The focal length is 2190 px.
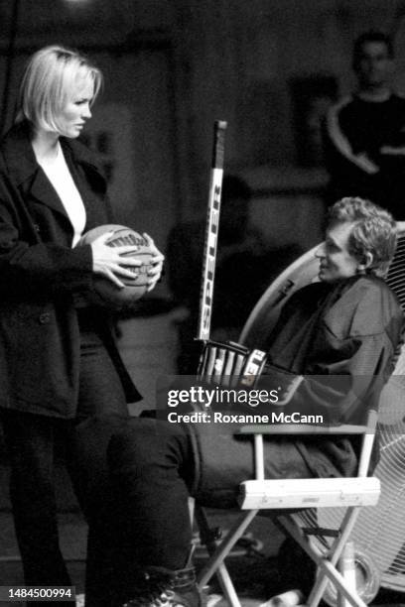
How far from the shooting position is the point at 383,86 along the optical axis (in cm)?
905

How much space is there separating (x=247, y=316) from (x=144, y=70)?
1124 mm

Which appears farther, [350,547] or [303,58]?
[303,58]

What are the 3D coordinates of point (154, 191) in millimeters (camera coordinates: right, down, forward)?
(-199, -462, 9086)

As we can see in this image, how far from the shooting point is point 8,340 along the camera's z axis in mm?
6750

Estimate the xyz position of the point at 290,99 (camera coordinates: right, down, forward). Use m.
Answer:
(0.36, -0.84, 9.07)

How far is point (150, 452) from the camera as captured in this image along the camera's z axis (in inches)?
238

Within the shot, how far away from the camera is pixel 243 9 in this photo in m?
8.96

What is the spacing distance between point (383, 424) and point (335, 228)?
82 cm

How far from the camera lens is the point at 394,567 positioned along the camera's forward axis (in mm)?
7621

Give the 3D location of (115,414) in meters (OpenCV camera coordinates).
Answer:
(-0.27, 0.35, 6.87)

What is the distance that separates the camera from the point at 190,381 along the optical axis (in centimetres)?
717

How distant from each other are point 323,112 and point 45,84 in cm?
257

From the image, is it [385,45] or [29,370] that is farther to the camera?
[385,45]

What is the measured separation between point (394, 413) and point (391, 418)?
31 mm

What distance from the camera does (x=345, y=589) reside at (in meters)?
6.46

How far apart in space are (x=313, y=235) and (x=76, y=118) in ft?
8.61

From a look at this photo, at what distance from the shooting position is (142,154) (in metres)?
9.05

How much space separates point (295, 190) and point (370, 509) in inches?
77.6

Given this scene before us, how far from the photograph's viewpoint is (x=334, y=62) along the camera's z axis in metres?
9.06
